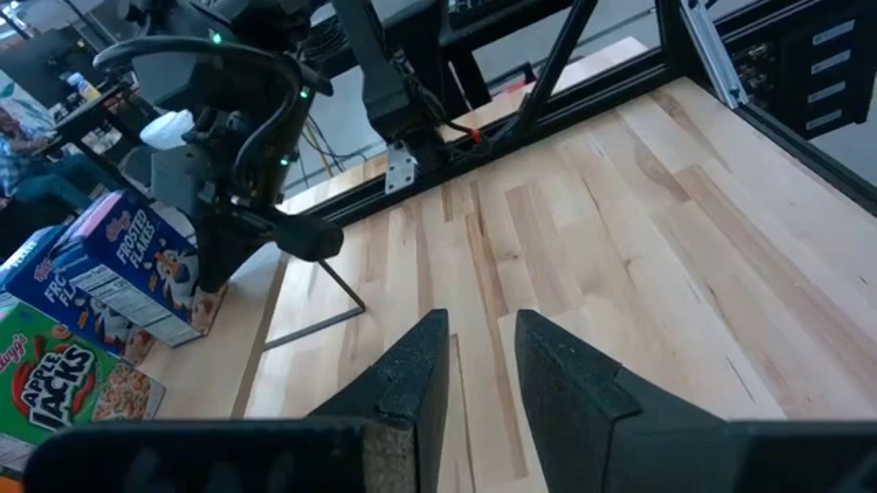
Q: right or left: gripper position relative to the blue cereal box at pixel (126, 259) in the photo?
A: Right
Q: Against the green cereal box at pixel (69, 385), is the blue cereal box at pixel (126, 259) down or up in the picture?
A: Up
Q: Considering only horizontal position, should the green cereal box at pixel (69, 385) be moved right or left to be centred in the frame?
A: Right
